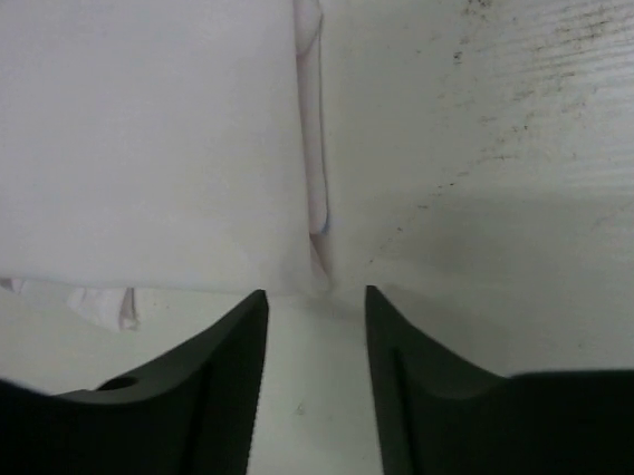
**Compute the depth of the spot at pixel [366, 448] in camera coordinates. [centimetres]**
approx. 17.8 cm

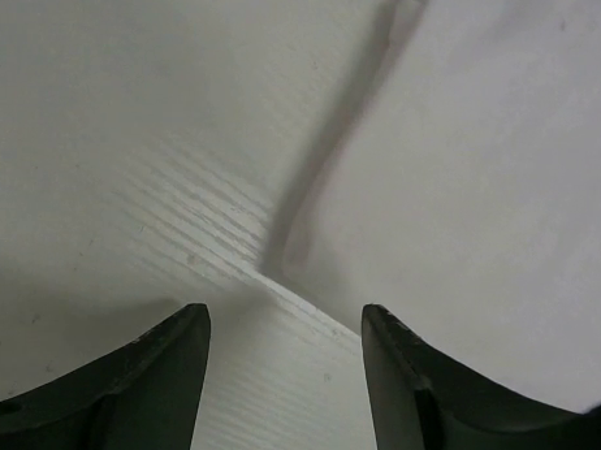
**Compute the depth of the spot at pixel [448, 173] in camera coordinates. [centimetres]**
approx. 21.1 cm

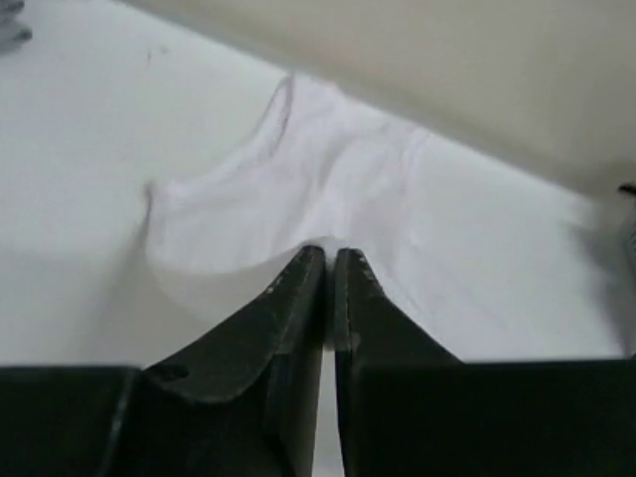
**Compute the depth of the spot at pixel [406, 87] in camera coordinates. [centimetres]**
approx. 71.8 cm

